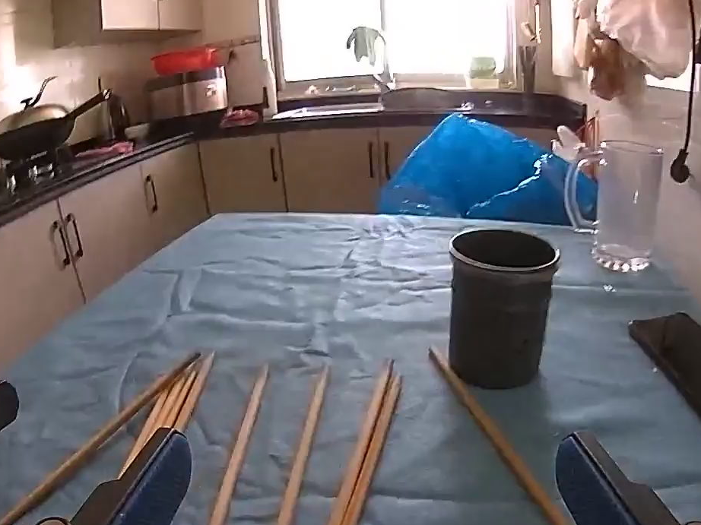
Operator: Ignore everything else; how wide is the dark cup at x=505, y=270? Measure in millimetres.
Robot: 69 millimetres
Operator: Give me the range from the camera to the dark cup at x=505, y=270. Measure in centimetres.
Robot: 29.1 centimetres
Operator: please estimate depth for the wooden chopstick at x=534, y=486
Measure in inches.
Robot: 9.7 inches
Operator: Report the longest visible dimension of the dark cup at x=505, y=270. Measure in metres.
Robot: 0.123 metres
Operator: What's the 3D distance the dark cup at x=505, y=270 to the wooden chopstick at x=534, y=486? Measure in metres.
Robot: 0.136 metres
